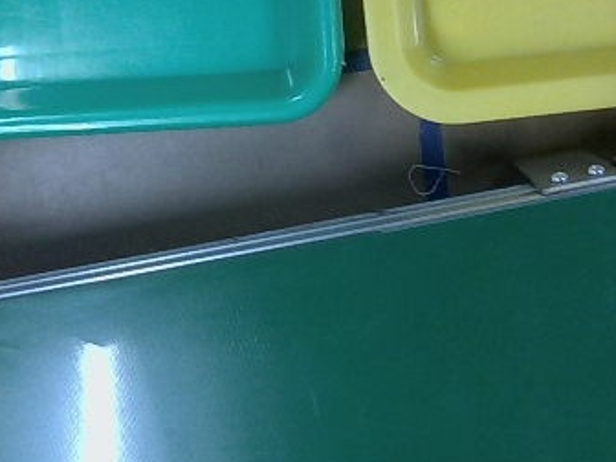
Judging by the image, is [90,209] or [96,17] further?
[90,209]

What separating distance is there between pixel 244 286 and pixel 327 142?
3.47 inches

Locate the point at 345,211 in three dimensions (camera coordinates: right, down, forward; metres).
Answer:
(0.018, -0.009, 0.406)

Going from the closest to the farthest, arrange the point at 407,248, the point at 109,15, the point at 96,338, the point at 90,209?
the point at 407,248
the point at 96,338
the point at 109,15
the point at 90,209

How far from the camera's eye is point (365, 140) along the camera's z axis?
1.297 feet

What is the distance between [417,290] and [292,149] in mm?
99

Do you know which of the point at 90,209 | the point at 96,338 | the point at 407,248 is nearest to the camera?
the point at 407,248

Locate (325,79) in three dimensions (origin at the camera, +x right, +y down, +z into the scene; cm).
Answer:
(0.8, -6.5, 36.6)

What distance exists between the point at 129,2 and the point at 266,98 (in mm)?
77

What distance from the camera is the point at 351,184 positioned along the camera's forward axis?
0.401 m

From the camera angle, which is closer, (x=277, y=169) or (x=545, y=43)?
(x=545, y=43)

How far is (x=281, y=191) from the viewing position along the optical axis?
405 millimetres

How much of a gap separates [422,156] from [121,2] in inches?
6.00

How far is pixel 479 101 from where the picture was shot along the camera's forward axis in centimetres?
35.7

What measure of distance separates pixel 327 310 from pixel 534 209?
93 millimetres

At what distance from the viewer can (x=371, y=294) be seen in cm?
34.4

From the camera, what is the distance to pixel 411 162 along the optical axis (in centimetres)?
39.6

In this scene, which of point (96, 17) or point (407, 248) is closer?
point (407, 248)

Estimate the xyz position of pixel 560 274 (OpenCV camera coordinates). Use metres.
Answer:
(0.101, 0.017, 0.334)

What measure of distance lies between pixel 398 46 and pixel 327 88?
0.036 metres

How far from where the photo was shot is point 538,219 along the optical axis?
0.329 metres

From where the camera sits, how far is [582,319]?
1.112ft

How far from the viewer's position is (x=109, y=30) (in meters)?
0.390
